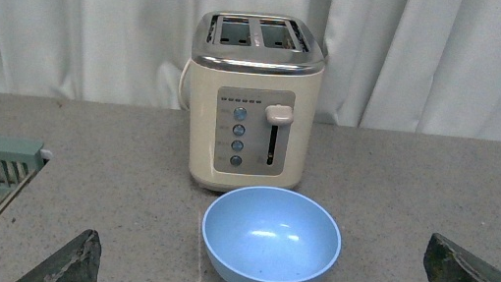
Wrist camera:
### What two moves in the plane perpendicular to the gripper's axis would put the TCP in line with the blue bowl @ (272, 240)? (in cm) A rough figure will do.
You'd move 5 centimetres right and 22 centimetres down.

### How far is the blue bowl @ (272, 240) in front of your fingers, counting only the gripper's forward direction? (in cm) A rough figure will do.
About 26 centimetres, forward only.

